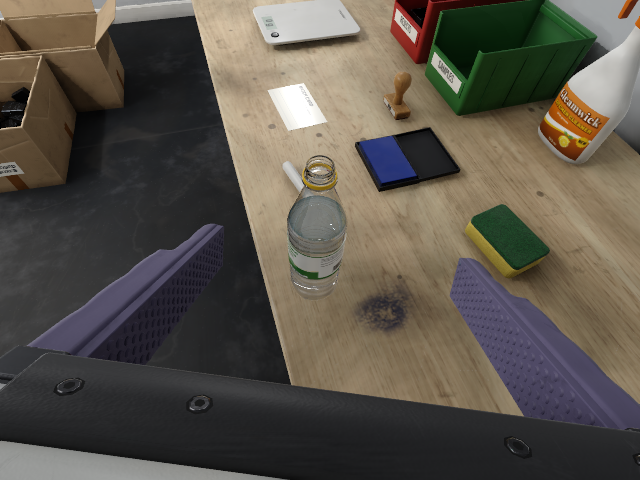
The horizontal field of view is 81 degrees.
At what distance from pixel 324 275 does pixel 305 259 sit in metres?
0.04

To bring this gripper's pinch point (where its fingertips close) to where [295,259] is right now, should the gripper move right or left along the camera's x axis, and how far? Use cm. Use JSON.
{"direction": "left", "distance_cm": 3.7}

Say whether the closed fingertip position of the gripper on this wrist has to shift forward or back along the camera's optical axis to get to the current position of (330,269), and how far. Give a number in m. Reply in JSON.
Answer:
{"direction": "forward", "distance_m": 0.213}

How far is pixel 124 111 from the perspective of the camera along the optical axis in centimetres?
205.9

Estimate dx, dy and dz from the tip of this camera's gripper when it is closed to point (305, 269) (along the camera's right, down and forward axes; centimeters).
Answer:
(-2.7, 2.1, 20.8)

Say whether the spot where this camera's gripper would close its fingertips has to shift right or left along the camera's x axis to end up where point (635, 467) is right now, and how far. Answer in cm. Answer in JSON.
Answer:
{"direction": "right", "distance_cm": 4.6}

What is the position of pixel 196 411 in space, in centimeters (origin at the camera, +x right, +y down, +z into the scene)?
(-2.2, 3.0, 6.6)

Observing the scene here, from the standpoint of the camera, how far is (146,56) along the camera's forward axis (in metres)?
2.37

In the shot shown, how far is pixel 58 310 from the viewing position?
4.598 feet

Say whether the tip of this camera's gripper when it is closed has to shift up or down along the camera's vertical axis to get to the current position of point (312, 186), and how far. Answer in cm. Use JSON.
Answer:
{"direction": "up", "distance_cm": 5.9}

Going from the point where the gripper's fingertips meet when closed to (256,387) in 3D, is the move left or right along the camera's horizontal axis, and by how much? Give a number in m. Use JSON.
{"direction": "left", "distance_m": 0.023}

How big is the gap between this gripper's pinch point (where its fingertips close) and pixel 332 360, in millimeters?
268

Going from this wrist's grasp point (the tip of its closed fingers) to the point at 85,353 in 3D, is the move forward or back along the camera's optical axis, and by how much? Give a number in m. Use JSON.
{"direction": "back", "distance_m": 0.114}

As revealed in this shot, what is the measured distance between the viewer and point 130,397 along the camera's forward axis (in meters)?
0.07

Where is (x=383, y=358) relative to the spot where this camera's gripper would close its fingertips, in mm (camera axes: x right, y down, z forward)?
(65, 130, 238)

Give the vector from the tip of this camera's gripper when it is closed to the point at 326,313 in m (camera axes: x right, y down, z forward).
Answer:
(-0.002, 0.082, 0.267)

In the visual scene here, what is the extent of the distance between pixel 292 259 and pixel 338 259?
52 millimetres

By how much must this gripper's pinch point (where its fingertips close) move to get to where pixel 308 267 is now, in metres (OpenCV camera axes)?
(-0.023, 0.018, 0.202)

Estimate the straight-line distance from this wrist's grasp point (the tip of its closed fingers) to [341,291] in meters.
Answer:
0.29

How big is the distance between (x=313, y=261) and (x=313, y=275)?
0.03 meters
